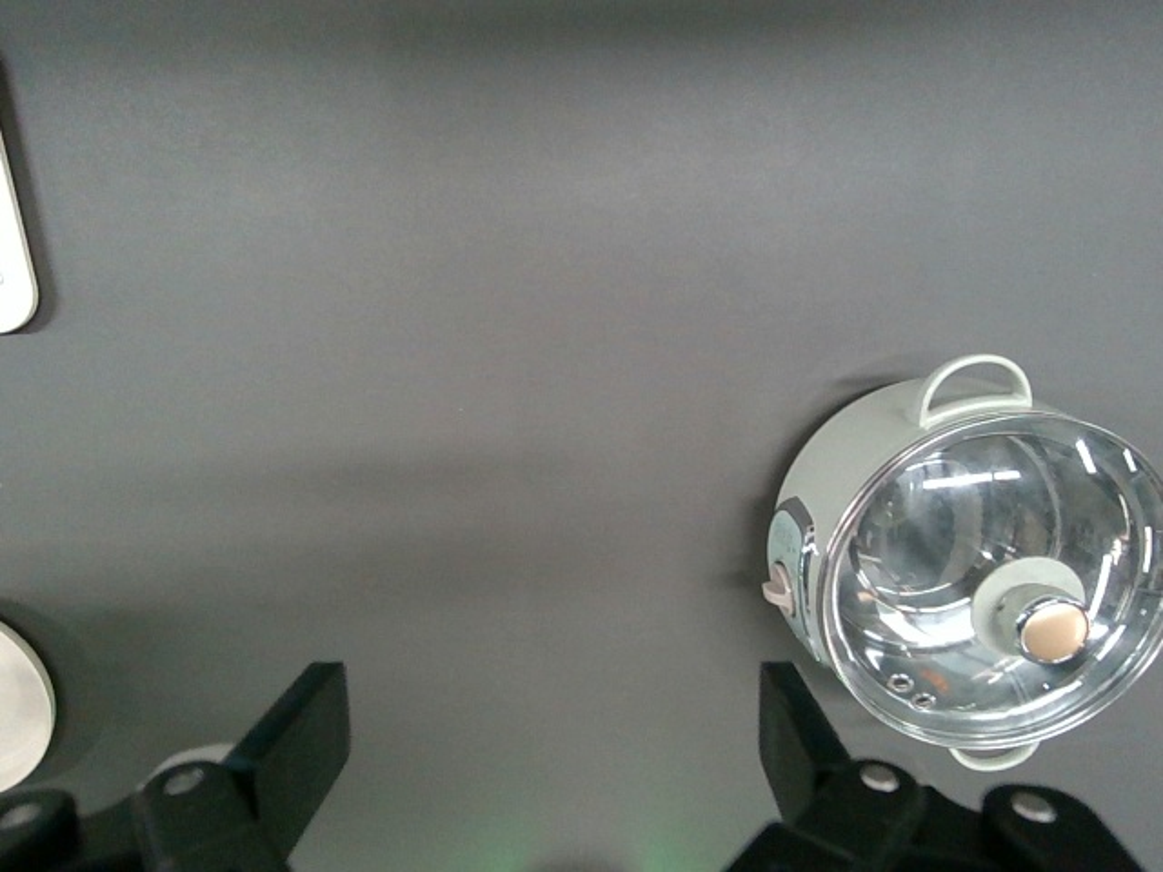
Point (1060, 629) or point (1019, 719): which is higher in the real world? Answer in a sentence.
Point (1060, 629) is higher.

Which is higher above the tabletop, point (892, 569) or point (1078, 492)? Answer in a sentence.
It's point (1078, 492).

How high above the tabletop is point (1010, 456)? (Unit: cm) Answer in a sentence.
It's 5cm up.

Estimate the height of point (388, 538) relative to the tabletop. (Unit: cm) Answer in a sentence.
Its height is 0cm.

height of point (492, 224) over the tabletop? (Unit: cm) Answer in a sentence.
Its height is 0cm.

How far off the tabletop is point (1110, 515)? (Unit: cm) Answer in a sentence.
Its height is 10cm.

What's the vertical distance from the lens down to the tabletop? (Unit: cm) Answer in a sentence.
It's 55cm up.

